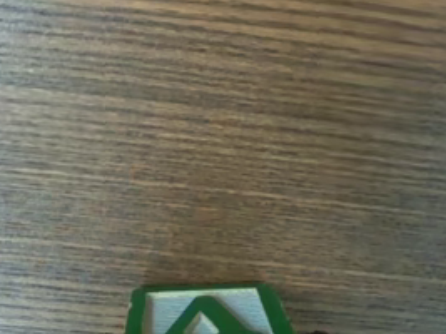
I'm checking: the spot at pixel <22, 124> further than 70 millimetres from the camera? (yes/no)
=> Yes.
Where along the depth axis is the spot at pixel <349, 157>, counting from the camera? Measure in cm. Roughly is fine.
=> Relative to the camera, the spot at pixel <349, 157> sits at a depth of 11 centimetres.
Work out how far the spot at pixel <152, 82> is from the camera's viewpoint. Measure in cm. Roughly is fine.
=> From the viewpoint of this photo, the spot at pixel <152, 82> is 11 centimetres away.
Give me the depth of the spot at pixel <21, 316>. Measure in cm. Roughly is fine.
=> Along the camera's viewing axis, the spot at pixel <21, 316> is 12 centimetres out.
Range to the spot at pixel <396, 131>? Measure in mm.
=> The spot at pixel <396, 131> is at a depth of 114 millimetres.
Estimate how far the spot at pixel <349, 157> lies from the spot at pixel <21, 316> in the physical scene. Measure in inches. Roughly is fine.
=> The Euclidean distance from the spot at pixel <21, 316> to the spot at pixel <349, 157> measures 3 inches.
